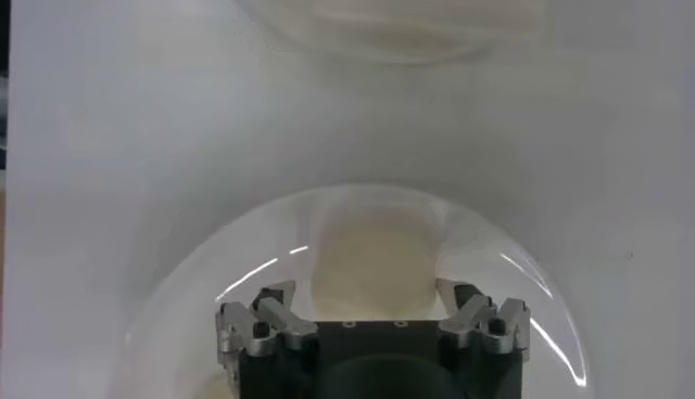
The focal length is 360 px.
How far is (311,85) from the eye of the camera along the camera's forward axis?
0.248m

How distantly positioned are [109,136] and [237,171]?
0.291ft

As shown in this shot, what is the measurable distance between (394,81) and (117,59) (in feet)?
0.622

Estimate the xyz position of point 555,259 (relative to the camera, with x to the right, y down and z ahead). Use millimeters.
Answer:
(150, 39, 260)

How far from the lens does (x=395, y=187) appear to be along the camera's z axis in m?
0.252

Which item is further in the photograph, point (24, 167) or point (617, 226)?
point (617, 226)

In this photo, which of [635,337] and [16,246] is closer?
[16,246]

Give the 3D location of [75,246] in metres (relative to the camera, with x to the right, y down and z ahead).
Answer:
(-0.184, 0.027, 0.237)

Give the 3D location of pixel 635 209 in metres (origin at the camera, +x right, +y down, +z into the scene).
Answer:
(0.213, 0.003, 0.264)

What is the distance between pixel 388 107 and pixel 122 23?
0.190m

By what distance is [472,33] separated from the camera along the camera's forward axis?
0.841ft

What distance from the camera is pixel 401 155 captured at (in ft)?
0.828

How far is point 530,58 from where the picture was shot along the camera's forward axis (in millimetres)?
259

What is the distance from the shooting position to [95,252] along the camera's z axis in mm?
238

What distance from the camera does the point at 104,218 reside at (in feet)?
0.782

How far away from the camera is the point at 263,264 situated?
0.233m

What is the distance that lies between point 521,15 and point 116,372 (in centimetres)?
37.9

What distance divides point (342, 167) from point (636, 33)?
243 mm

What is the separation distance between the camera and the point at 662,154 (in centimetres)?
26.5

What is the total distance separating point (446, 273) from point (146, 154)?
8.63 inches
